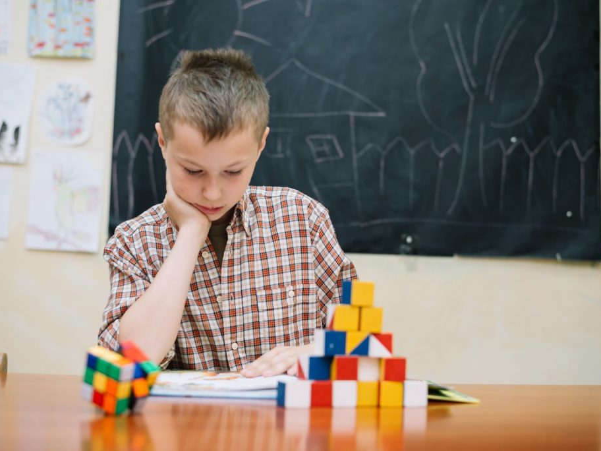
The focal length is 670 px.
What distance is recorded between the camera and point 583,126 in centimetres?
251

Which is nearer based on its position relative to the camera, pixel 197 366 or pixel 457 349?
pixel 197 366

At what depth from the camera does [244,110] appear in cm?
126

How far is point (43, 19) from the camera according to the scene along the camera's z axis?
2.44 m

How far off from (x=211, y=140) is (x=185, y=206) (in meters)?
0.21

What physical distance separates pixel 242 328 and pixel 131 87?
132cm

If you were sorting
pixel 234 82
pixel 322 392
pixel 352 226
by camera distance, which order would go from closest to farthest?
pixel 322 392 < pixel 234 82 < pixel 352 226

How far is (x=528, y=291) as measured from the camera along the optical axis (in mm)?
2468

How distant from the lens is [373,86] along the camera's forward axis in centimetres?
247

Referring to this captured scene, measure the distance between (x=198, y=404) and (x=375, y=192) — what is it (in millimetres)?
1661

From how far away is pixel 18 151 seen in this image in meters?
2.41

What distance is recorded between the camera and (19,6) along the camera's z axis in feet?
8.05

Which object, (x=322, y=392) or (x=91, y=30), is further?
(x=91, y=30)

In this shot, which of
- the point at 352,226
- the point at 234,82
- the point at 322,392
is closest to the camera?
the point at 322,392

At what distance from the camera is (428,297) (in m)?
2.44

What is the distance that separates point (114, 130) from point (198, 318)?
1.22m

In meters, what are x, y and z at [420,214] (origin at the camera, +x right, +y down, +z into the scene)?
(0.43, -0.04, 2.44)

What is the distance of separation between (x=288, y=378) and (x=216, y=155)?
403 mm

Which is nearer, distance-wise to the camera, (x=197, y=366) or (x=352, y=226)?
(x=197, y=366)

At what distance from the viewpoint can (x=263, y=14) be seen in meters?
2.46

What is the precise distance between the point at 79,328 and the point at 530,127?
1.79 metres

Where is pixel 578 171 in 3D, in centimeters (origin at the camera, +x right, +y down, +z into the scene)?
(104, -20, 249)

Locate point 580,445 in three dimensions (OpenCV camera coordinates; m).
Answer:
(0.30, 0.23, 0.71)
